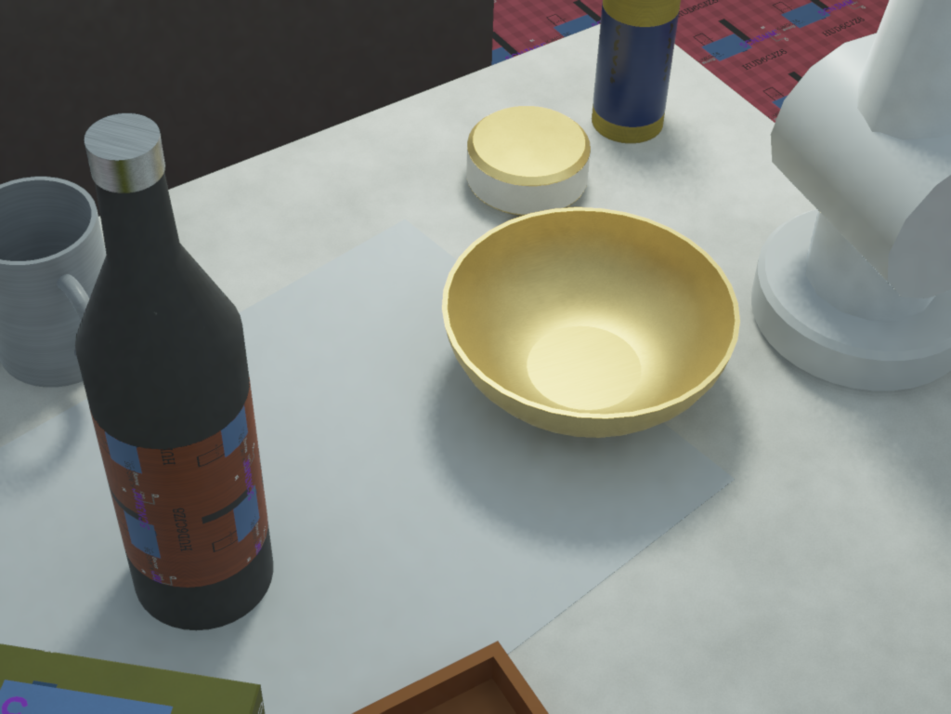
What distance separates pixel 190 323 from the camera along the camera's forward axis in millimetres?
663

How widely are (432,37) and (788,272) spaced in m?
0.558

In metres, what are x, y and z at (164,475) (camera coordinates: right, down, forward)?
(-0.145, 0.055, 0.708)

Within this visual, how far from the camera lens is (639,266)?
962 mm

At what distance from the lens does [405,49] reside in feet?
4.548

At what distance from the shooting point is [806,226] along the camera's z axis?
983 millimetres

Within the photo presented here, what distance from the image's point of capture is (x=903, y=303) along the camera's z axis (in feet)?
3.001

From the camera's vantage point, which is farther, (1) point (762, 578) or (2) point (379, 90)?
(2) point (379, 90)

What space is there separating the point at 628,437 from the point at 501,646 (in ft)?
0.593

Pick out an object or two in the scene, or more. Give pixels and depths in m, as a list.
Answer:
- bottle [170, 398]: 0.671 m
- can [527, 160]: 1.023 m

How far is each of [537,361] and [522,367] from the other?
0.037 ft

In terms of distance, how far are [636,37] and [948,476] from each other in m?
0.360

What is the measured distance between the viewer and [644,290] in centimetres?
96.1

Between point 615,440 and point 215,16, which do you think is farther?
point 215,16

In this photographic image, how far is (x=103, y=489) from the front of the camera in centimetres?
86.7

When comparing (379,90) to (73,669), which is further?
(379,90)

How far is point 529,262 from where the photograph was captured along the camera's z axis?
962 mm

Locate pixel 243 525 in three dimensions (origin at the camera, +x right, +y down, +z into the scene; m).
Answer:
(-0.117, 0.085, 0.762)
